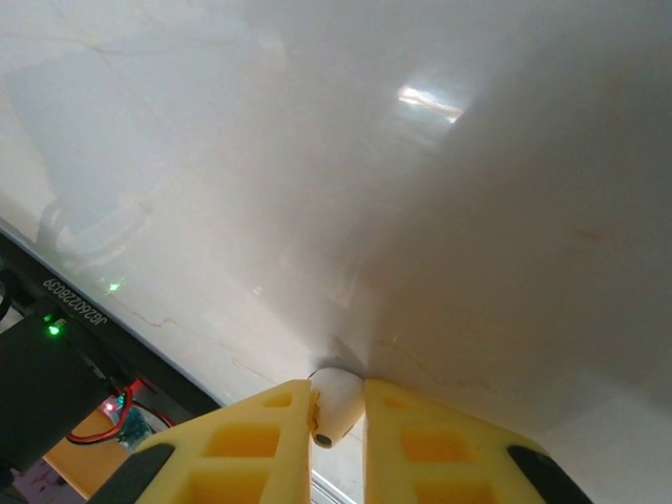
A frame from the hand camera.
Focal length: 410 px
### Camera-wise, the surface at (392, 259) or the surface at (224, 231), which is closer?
surface at (392, 259)

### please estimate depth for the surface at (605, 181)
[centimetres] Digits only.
4.1

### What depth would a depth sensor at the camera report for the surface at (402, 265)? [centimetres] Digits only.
6.4

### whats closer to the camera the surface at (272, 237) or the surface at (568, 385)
surface at (568, 385)

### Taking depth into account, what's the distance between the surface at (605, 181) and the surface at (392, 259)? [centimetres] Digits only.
3.1

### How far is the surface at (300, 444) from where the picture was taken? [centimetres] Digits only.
6.4

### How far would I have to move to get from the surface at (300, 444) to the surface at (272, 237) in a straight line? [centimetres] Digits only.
3.7

